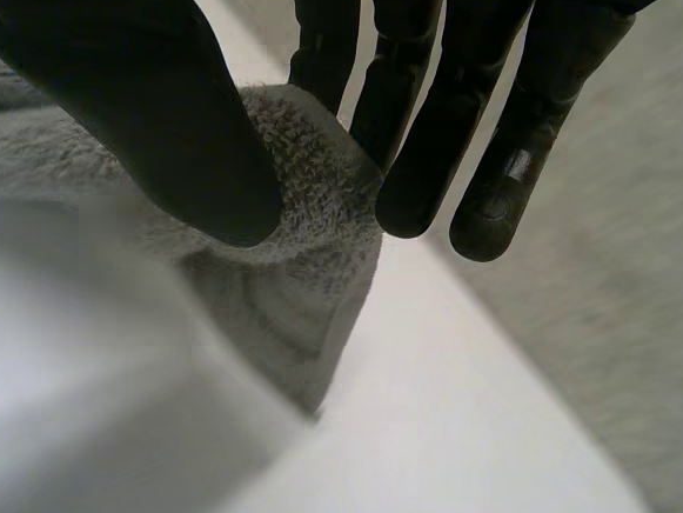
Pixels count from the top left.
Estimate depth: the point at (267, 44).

around 75.5 cm

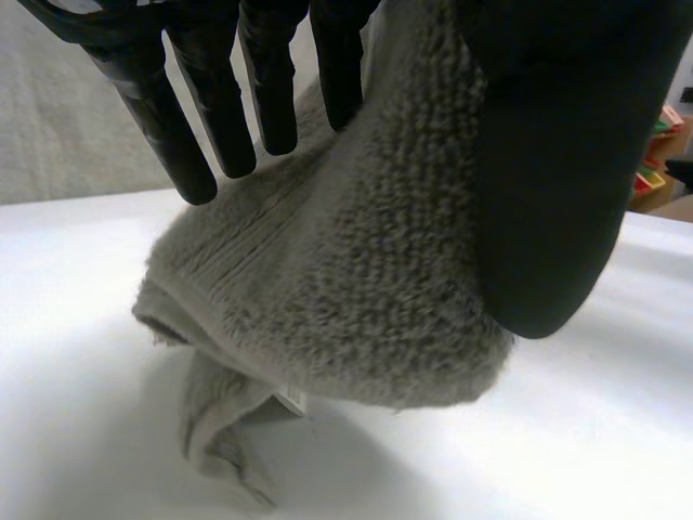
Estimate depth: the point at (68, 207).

around 54.3 cm

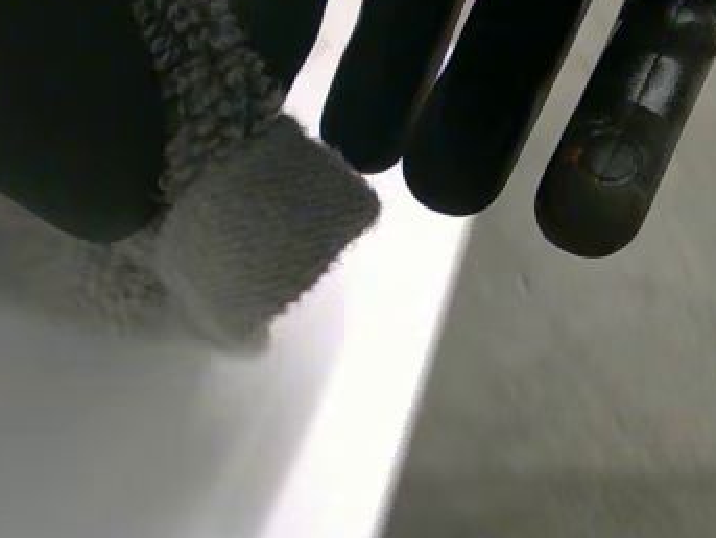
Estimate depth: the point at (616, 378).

around 75.6 cm

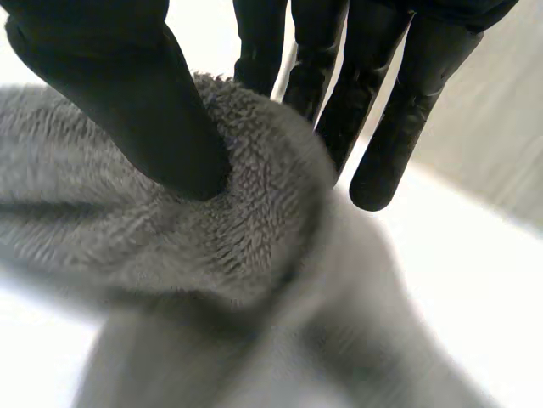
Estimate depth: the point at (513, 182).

around 55.1 cm

